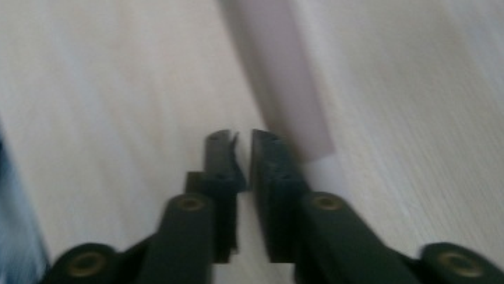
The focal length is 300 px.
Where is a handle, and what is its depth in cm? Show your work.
Position in the image: (288, 72)
Endpoints: (246, 74), (305, 54)
Span in pixels = √((305 - 246)² + (74 - 54)²) = 62 px
Real span ≈ 2.5 cm
Distance from the camera = focal length × real span / span in pixels = 300 × 2.5 / 62 = 12.1 cm
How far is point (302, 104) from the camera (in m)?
0.123
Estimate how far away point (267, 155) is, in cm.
8.7
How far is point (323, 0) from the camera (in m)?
0.125
